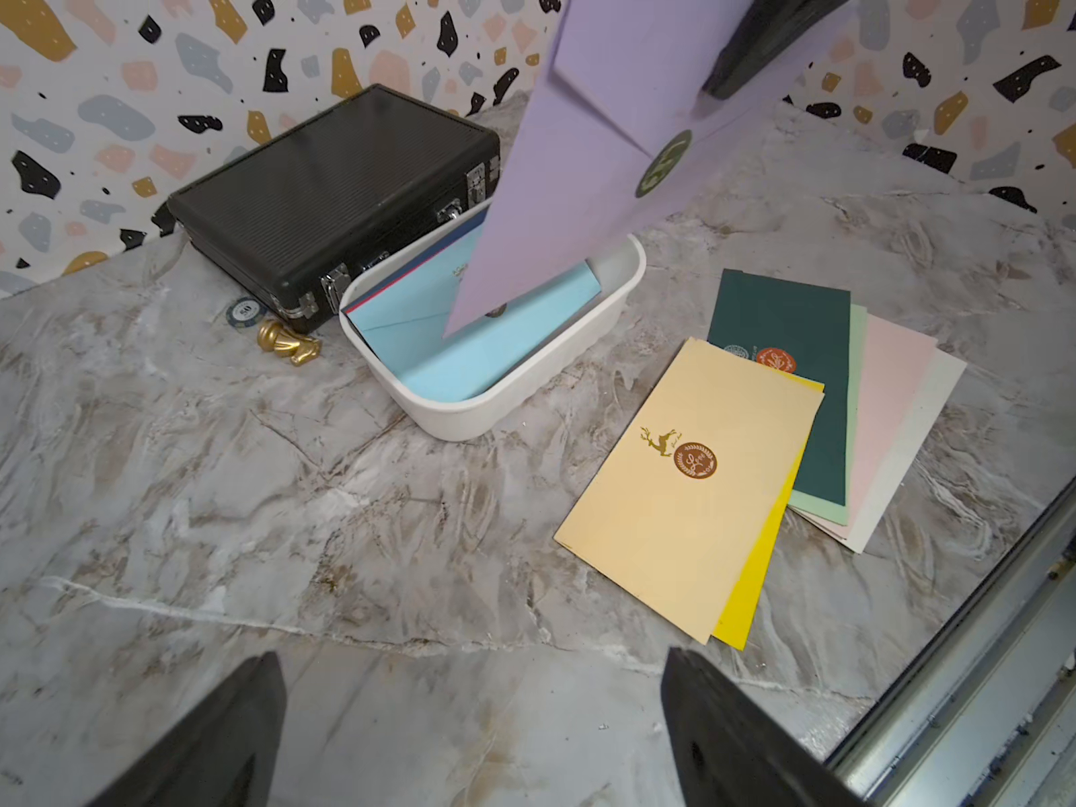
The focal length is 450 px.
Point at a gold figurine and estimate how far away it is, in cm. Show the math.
Position in the image: (289, 341)
Edge pixels: (259, 329), (316, 358)
Apparent size = √((316 - 259)² + (358 - 329)²) = 64 px
Physical size ≈ 5.6 cm
Depth = focal length · physical size / apparent size = 450 · 5.6 / 64 = 39.4 cm
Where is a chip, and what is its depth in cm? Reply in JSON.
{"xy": [244, 310], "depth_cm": 44.1}
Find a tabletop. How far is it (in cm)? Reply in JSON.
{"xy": [116, 489], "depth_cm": 35.0}
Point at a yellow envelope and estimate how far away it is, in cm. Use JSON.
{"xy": [744, 600], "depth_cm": 29.4}
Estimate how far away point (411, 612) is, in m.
0.298
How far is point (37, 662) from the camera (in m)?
0.290
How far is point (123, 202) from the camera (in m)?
0.505
